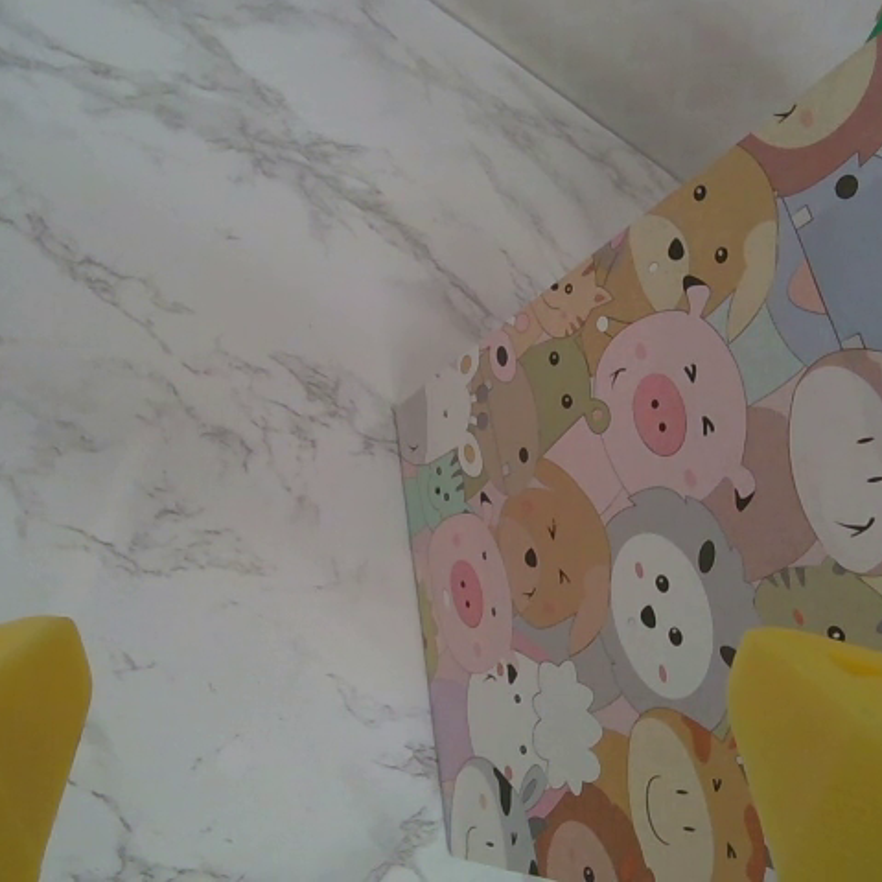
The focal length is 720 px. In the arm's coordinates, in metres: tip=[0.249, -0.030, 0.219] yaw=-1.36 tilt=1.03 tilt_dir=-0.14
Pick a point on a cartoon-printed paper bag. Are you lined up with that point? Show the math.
Cartoon-printed paper bag: at (700, 514)
Spot straight below the gripper: (123, 720)
Error right in the image ≈ 0.129 m
Error up in the image ≈ 0.057 m
Image right, in the arm's axes = (cos(yaw), sin(yaw)) = (cos(-1.36), sin(-1.36)) = (0.209, -0.978)
Image up, in the arm's axes = (-sin(yaw), cos(yaw)) = (0.978, 0.209)
Move = error right × image right + error up × image up = 0.129 × (0.209, -0.978) + 0.057 × (0.978, 0.209) = (0.083, -0.114) m
New position = tip + move = (0.249, -0.030) + (0.083, -0.114) = (0.332, -0.144) m
Length of the move = √(0.083² + (-0.114)²) = 0.141 m
Lined up (within 0.02 m)? 0.141 ≥ 0.02, so no
